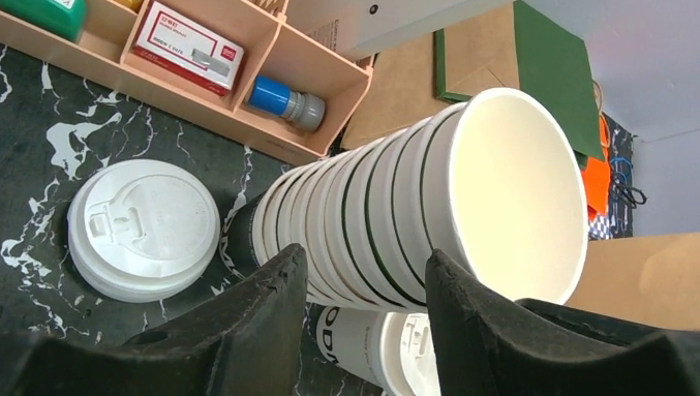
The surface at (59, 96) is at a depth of 31.5cm.
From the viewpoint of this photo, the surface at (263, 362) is 9.2cm away.
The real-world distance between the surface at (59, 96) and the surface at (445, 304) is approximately 31.8cm.
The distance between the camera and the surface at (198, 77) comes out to 33.1cm.
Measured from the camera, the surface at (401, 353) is 29.3cm away.
